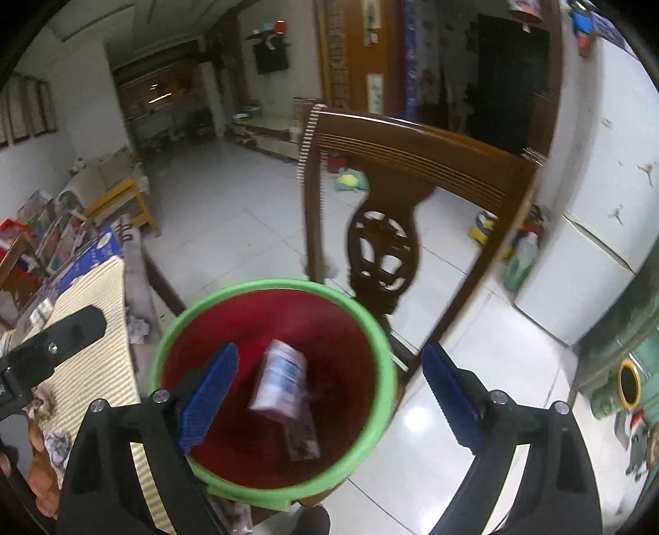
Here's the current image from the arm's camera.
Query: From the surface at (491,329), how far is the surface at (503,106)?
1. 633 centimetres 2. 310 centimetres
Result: 2. 310 centimetres
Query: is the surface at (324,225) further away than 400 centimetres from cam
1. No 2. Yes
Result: 1. No
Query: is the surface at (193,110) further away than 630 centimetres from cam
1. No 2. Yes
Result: 1. No
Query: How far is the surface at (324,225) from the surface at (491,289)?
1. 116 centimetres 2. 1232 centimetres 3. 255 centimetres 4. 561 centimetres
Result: 1. 116 centimetres
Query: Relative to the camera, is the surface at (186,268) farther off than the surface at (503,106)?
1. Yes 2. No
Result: 2. No
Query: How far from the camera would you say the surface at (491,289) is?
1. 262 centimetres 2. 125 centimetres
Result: 2. 125 centimetres
